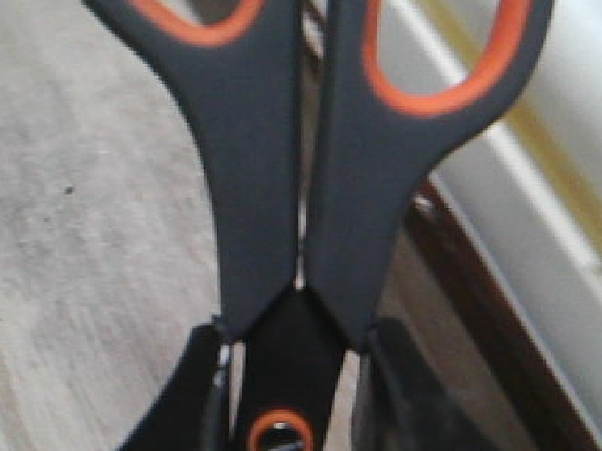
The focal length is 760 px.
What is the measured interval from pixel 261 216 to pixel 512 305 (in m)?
0.112

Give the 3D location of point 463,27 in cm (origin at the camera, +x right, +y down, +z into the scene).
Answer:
(4.2, -5.2, 19.7)

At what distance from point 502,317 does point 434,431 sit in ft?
0.414

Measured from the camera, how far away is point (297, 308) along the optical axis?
0.113 metres

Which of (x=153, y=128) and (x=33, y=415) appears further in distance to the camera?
(x=153, y=128)

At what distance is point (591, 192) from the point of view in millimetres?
178

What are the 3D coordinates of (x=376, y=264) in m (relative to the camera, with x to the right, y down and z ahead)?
(0.011, 0.006, 0.116)

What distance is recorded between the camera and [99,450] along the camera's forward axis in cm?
23.1

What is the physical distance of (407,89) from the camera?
21.5cm

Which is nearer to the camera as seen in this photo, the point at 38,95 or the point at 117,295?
the point at 117,295

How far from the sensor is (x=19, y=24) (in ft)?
0.981

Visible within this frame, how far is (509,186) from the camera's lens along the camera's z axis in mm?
194

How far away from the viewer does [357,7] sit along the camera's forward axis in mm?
107

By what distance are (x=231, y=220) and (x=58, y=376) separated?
0.150m

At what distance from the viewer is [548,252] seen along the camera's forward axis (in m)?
0.190

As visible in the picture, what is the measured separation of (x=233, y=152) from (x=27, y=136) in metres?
0.190

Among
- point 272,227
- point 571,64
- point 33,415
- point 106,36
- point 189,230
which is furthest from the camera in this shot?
point 106,36

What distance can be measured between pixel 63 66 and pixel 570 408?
0.218 m

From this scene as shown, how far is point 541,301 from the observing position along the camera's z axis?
0.196m

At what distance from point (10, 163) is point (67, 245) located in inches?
1.50

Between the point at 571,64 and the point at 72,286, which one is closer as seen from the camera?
the point at 571,64

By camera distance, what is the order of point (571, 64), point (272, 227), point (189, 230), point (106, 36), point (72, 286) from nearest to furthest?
point (272, 227) → point (571, 64) → point (72, 286) → point (189, 230) → point (106, 36)

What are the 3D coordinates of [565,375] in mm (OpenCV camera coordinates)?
(66, 37, 196)
